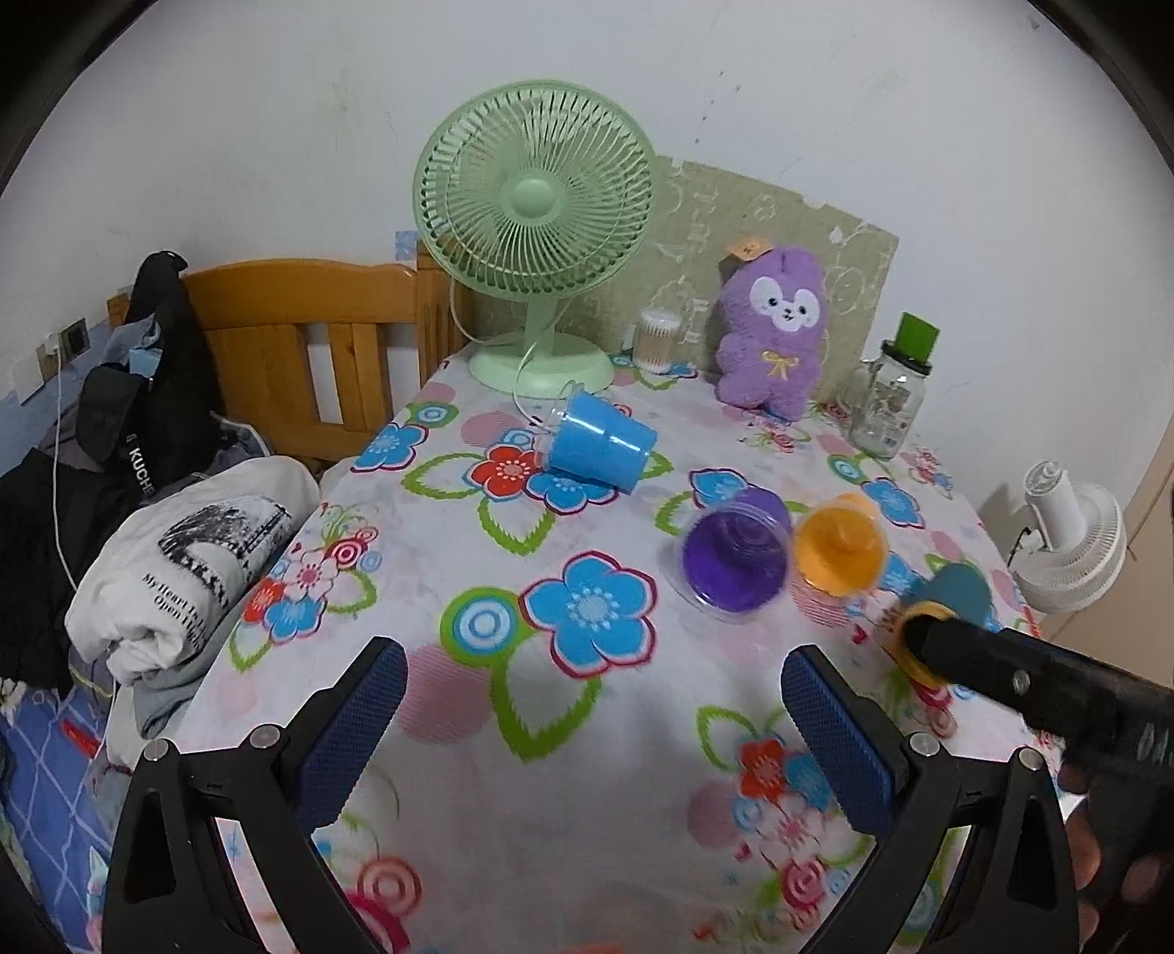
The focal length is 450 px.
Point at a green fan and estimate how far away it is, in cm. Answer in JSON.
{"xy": [536, 197], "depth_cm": 29.8}
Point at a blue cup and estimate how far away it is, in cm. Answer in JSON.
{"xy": [602, 447], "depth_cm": 33.4}
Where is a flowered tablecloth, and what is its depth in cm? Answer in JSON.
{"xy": [513, 734], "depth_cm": 20.7}
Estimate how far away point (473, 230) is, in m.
0.323
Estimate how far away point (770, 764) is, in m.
0.204
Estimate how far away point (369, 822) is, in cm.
15.6
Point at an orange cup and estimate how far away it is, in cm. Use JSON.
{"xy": [840, 547], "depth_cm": 31.0}
